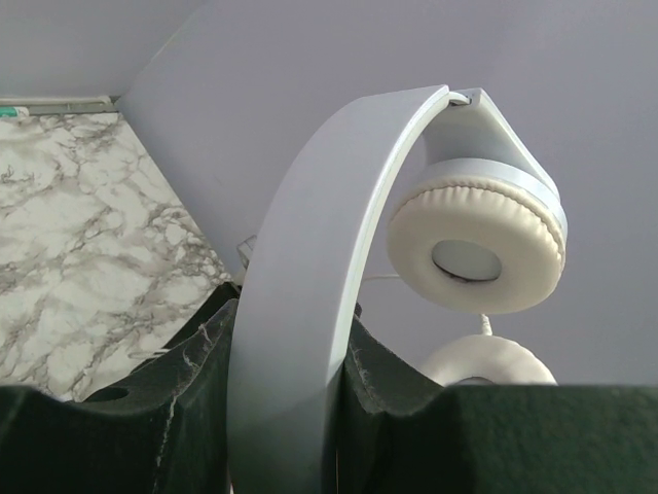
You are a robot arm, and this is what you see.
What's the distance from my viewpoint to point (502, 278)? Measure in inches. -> 8.1
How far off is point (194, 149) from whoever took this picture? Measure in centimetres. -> 90.2
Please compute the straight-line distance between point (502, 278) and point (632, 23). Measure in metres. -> 0.608
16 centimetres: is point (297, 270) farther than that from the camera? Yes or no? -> No.
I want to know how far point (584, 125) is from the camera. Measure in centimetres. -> 66.5
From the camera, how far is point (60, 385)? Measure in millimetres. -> 534
